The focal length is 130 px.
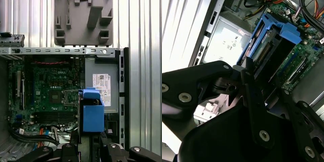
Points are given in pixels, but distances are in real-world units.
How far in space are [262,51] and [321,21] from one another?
32.3cm

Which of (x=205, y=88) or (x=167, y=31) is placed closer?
(x=205, y=88)

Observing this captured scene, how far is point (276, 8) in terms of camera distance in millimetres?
380

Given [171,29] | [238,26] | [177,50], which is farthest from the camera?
[171,29]

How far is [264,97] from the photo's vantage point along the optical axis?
0.134 metres

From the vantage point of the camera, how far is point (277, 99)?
120 millimetres

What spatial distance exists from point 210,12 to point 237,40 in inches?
3.01

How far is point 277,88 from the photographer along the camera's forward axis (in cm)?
12.7

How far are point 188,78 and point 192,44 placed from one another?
239 millimetres

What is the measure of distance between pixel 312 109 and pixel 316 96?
282 mm

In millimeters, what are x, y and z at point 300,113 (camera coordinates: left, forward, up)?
(-41, 94, -23)

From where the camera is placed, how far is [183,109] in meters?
0.066

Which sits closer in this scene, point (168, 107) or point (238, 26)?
point (168, 107)

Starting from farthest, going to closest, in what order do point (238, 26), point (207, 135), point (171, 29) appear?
point (171, 29), point (238, 26), point (207, 135)

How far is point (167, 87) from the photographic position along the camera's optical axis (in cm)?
7.1

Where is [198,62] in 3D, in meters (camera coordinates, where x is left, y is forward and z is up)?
(0.104, 0.319, 0.043)

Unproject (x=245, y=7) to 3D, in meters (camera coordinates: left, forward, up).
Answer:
(-0.007, 0.392, 0.218)

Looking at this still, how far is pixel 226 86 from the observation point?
0.356ft

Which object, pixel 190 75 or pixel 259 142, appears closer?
pixel 259 142

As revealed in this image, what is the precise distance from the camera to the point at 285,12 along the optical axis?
37.8cm

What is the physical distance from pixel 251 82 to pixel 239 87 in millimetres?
15

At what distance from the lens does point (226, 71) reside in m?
0.107

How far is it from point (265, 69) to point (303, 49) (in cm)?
36.4
